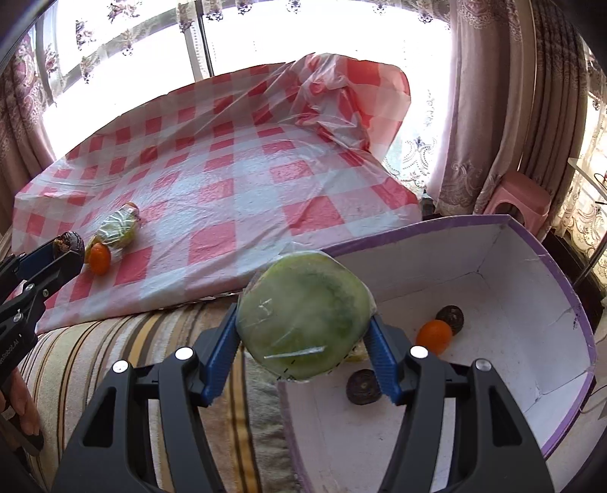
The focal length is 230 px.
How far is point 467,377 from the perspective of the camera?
61mm

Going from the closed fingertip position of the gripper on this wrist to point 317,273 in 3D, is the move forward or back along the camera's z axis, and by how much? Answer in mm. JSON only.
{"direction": "back", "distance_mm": 22}

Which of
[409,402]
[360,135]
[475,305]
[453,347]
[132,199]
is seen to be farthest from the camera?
[132,199]

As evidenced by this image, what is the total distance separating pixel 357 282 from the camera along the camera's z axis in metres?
0.107

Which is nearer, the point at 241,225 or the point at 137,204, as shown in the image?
the point at 241,225

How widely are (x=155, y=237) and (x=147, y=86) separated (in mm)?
701

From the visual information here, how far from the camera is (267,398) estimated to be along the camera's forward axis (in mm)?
144

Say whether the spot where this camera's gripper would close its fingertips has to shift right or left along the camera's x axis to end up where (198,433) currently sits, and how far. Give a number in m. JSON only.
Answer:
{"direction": "left", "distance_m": 0.030}

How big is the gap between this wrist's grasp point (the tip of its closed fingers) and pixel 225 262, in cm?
11.9

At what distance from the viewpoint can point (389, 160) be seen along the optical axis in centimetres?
100.1

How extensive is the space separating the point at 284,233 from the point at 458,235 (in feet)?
0.673

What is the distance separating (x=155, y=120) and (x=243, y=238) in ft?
1.976

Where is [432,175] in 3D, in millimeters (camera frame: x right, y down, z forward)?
(666, -384, 1023)

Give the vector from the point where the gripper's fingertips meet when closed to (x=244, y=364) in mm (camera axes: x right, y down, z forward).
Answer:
(-46, 52, 33)

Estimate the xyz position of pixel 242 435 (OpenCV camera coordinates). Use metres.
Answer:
(-0.040, 0.125, 0.117)

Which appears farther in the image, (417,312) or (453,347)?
(417,312)

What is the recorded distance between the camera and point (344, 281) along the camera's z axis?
0.348ft

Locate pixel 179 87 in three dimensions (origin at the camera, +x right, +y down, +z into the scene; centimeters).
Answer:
(-36.7, -48.4, 50.1)

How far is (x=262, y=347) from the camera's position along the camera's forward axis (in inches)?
3.73

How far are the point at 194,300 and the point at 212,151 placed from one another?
0.373 m

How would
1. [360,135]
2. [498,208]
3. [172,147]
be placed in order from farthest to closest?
[498,208], [172,147], [360,135]

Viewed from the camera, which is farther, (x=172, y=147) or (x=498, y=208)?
(x=498, y=208)

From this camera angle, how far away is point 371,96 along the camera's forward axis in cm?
31.4

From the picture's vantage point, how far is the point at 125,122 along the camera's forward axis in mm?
485

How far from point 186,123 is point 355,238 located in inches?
23.56

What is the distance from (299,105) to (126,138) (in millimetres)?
535

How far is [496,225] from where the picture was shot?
22.5 cm
